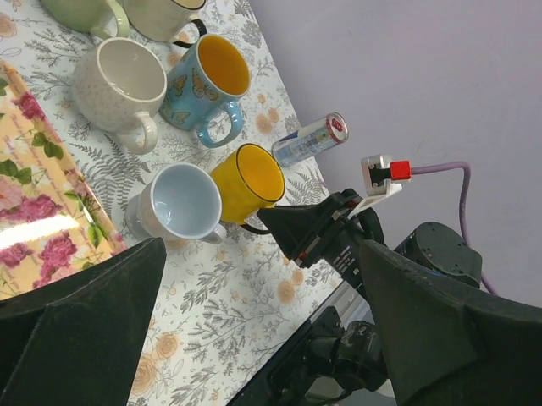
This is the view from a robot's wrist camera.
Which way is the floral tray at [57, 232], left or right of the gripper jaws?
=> Left.
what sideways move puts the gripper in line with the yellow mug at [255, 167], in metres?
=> Left 0.013 m.
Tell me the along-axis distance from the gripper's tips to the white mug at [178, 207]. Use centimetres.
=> 17.6 cm.
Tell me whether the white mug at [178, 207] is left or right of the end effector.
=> Left.
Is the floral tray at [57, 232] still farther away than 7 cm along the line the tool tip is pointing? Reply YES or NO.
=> YES.
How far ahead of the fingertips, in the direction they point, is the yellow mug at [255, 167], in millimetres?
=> 259 mm.
